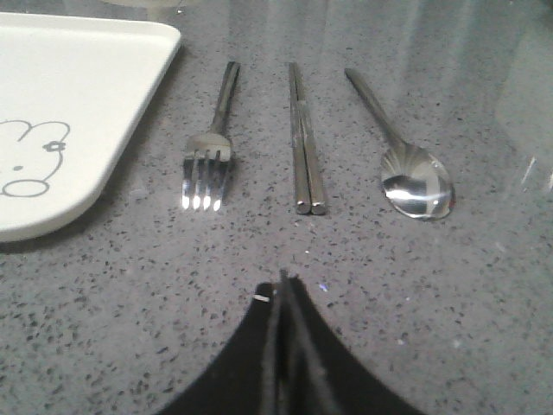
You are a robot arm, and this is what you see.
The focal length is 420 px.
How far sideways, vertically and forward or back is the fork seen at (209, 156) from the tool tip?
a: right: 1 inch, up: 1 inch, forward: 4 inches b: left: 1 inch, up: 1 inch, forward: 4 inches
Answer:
b
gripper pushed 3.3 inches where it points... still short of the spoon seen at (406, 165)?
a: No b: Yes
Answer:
b
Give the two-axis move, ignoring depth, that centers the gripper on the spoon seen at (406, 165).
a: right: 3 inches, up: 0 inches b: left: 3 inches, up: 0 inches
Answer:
a
